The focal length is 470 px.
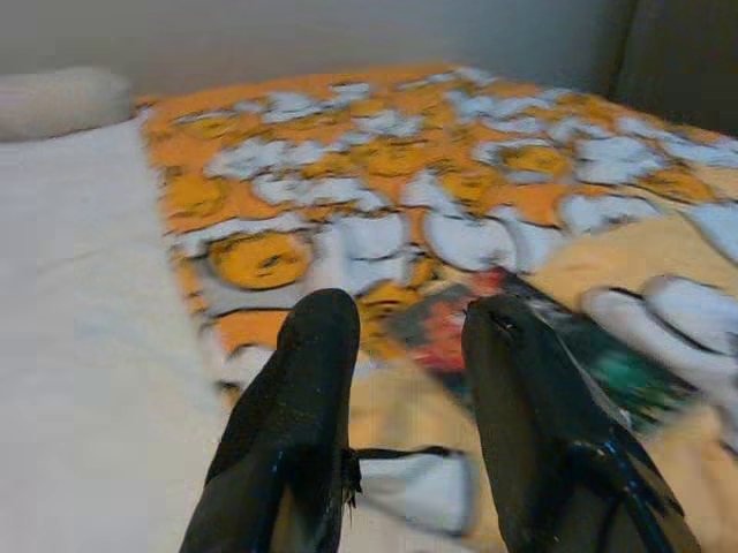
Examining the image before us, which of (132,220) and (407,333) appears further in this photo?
(132,220)

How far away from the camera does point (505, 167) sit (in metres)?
0.71

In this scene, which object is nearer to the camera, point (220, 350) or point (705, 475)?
point (705, 475)

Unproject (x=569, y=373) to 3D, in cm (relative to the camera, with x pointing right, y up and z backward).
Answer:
(2.9, -1.4, -7.0)

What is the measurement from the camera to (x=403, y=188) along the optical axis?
0.66 metres

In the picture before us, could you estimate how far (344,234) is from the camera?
0.53m

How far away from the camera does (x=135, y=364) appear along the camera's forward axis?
425 mm

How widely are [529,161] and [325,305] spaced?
0.71 metres

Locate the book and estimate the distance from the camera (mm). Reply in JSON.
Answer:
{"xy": [629, 365], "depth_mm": 346}

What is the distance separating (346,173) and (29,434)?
495mm

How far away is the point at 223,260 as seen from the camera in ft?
1.75

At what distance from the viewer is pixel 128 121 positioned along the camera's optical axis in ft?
3.29

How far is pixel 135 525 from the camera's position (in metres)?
0.31

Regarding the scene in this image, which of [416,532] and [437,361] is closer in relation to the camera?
[416,532]

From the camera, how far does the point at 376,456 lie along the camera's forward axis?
0.28 metres

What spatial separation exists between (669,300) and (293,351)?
0.39 m

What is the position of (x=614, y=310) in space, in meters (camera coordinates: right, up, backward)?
(0.196, -0.024, -0.384)

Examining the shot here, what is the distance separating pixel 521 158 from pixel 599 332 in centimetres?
42.9
